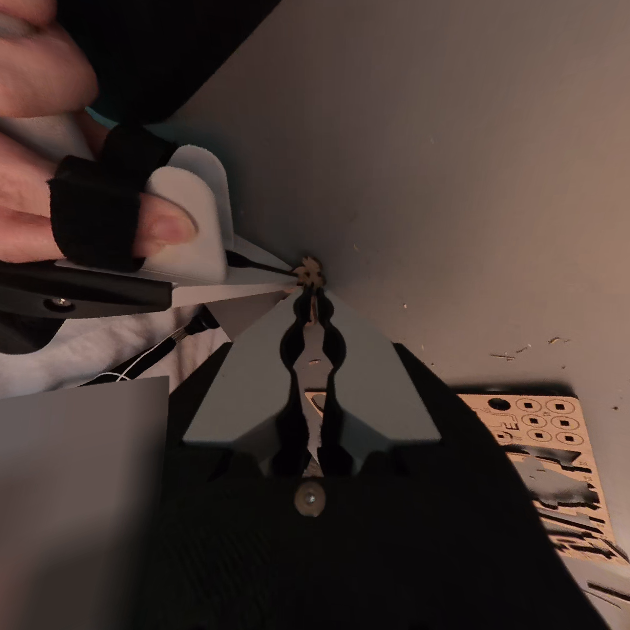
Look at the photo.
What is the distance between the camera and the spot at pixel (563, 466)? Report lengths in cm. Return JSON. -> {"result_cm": 15.2}
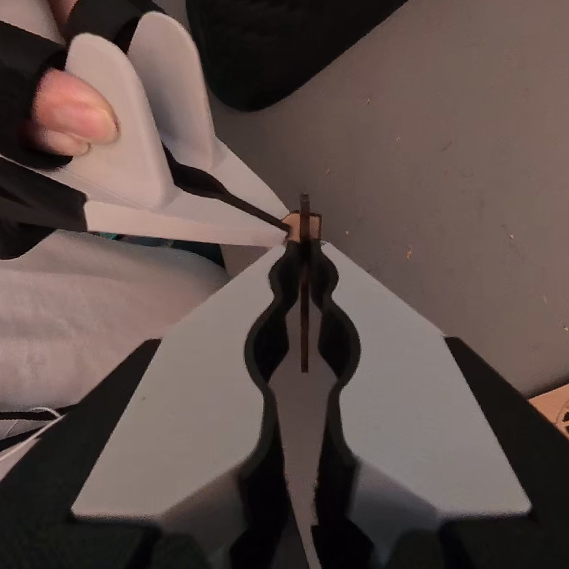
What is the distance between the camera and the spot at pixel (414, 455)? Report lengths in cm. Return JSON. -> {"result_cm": 7.0}
